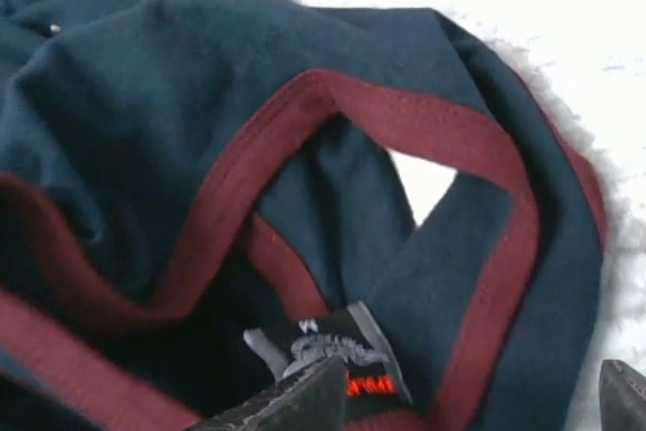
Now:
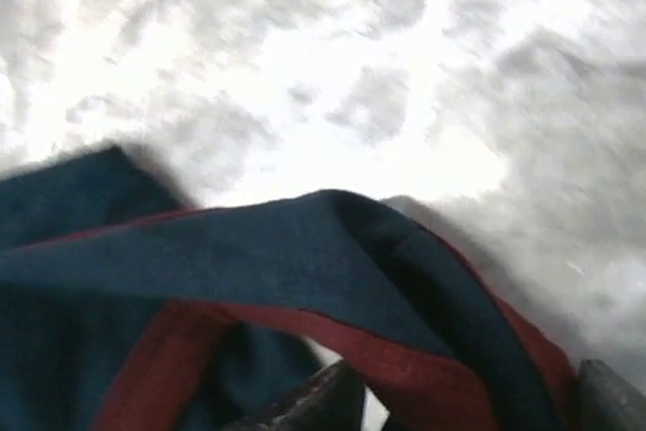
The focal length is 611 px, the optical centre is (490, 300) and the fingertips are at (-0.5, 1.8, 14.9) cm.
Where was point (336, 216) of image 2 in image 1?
[433, 29]
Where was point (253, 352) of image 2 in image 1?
[342, 146]
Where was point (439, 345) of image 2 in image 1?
[496, 115]
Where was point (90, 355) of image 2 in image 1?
[234, 97]
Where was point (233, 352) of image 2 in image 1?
[329, 140]
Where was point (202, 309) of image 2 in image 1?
[320, 89]
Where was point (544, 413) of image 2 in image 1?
[577, 200]
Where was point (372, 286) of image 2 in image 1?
[453, 67]
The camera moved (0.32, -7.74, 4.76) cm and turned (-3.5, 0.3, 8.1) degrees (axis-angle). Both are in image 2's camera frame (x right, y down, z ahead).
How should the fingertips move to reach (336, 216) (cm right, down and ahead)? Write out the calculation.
In image 1: (433, 29)
Lens distortion: small
Corrected for the turn = (433, 29) rotated by (3.5, -0.3, -8.1) degrees = (387, -6)
Disparity in y = -6 − 216 = -222 px
Pixels from centre = -6 − 300 = -306 px
Depth = (focal length × move down − pixels from centre × move ahead) / disparity = (611 × (-7.74) − (-306) × 4.76) / (-222) = (-4729.14 − (-1456.56)) / (-222) = -3272.58 / (-222) = 14.7 cm
Right of the camera = (x − centre x) × depth / focal length = (336 − 490) × 14.7 / 611 = -3.7 cm
Down from the camera = (y − centre y) × depth / focal length = (216 − 300) × 14.7 / 611 = -2.0 cm
From the fingertips = (right, down, depth) − fingertips = (-3.7, -2.0, 14.7) − (-0.5, 1.8, 14.9) = (-3.2, -3.8, -0.2) cm
Between the fingers? no
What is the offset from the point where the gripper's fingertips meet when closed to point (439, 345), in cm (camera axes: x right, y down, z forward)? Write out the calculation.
In image 1: (496, 115)
Lens distortion: small
Corrected for the turn = (496, 115) rotated by (3.5, -0.3, -8.1) degrees = (464, 75)
Disparity in y = 75 − 345 = -270 px
Pixels from centre = 75 − 300 = -225 px
Depth = (focal length × move down − pixels from centre × move ahead) / disparity = (611 × (-7.74) − (-225) × 4.76) / (-270) = (-4729.14 − (-1071)) / (-270) = -3658.14 / (-270) = 13.5 cm
Right of the camera = (x − centre x) × depth / focal length = (439 − 490) × 13.5 / 611 = -1.1 cm
Down from the camera = (y − centre y) × depth / focal length = (345 − 300) × 13.5 / 611 = 1.0 cm
From the fingertips = (right, down, depth) − fingertips = (-1.1, 1.0, 13.5) − (-0.5, 1.8, 14.9) = (-0.6, -0.8, -1.4) cm
Between the fingers? maybe
